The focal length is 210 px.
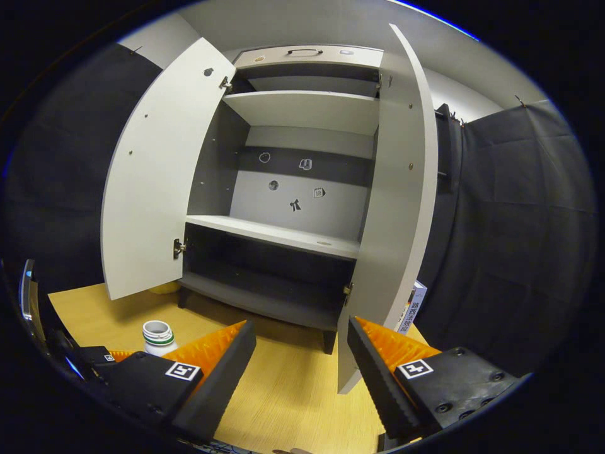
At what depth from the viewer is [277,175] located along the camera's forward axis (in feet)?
2.328

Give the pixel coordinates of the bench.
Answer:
[297,390]

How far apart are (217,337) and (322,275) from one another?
0.658 m

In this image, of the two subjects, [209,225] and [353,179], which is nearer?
[209,225]

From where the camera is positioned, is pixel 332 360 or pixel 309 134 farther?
pixel 309 134

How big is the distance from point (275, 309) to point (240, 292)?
130 millimetres

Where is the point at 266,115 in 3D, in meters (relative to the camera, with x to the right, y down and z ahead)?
(-0.124, -0.452, 0.610)

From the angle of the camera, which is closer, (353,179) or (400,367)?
(400,367)

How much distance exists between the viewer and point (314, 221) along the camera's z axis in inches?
27.71

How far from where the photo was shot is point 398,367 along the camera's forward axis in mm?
62

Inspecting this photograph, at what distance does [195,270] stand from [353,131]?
78.5 centimetres

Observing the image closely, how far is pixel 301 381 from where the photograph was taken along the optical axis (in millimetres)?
349

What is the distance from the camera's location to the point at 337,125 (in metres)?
0.615

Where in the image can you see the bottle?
[158, 337]

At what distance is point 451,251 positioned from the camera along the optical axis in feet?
2.861

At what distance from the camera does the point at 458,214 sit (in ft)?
2.863

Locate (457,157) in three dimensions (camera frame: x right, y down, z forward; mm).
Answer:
(938, -481, 880)

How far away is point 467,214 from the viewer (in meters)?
0.811

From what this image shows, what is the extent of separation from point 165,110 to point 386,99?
48.4 cm
